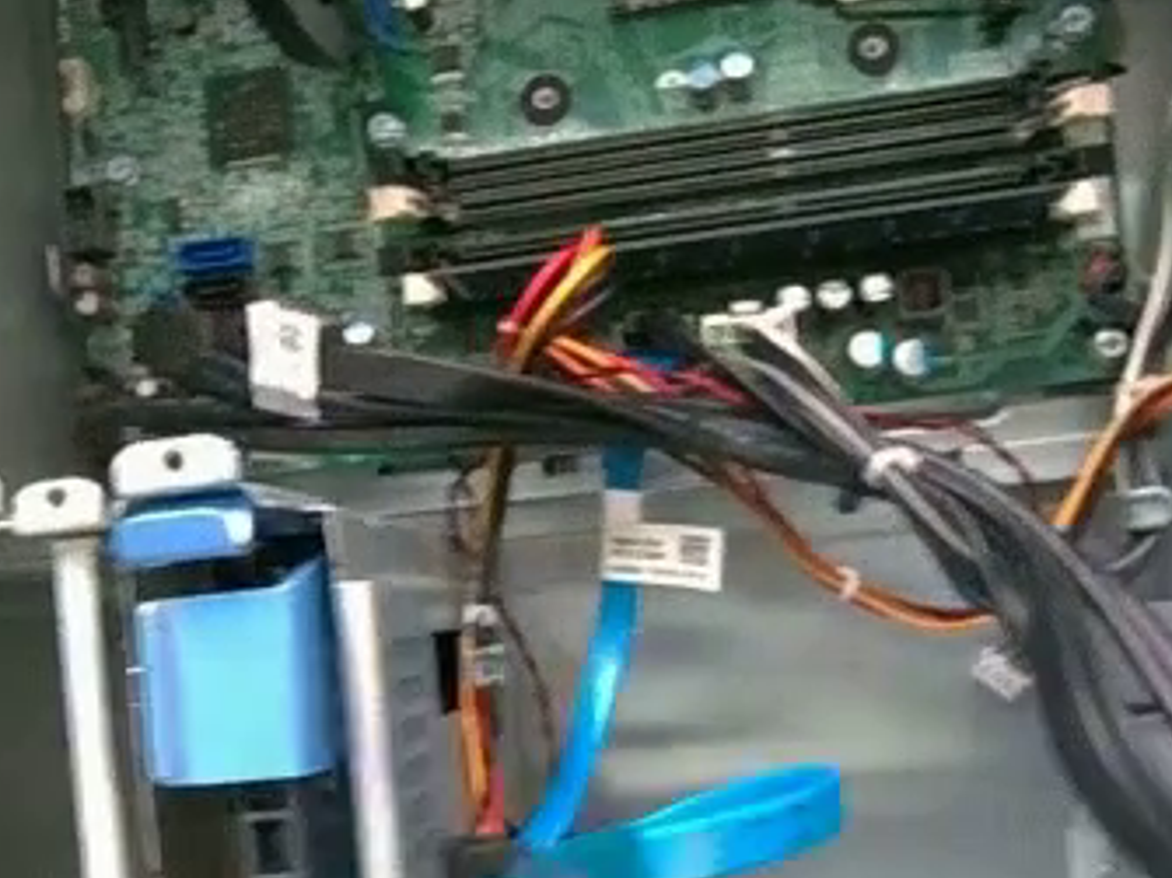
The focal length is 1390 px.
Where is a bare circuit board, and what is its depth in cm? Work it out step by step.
Position in the image: (414, 12)
Endpoints: (61, 71), (1103, 71)
Span in pixels = 1103 - 61 = 1042 px
True span ≈ 24.3 cm
Distance from the camera = focal length * true span / span in pixels = 1390 * 24.3 / 1042 = 32.4 cm
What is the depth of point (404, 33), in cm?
32.7
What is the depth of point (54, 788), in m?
0.316
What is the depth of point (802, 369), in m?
0.267
